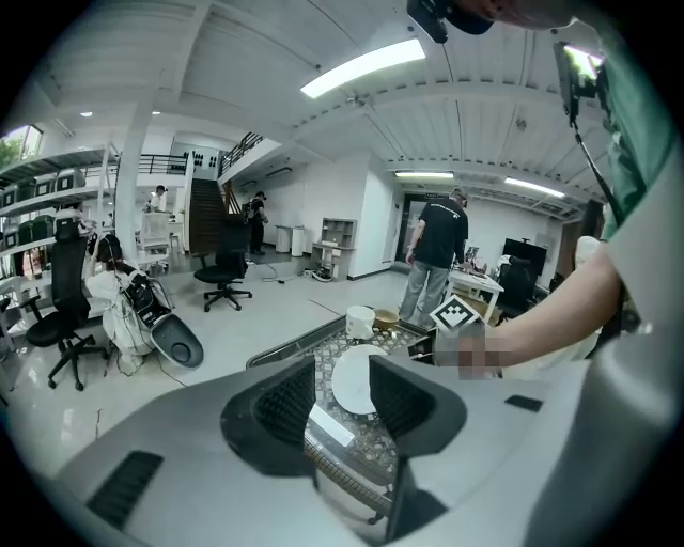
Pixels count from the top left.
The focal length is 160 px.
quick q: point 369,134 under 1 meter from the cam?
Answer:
no
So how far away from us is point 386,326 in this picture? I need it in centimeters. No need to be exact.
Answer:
61 centimeters
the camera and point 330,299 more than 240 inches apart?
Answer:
no
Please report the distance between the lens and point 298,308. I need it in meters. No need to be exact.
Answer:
2.07 meters
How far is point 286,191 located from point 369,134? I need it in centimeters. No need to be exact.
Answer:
307 centimeters
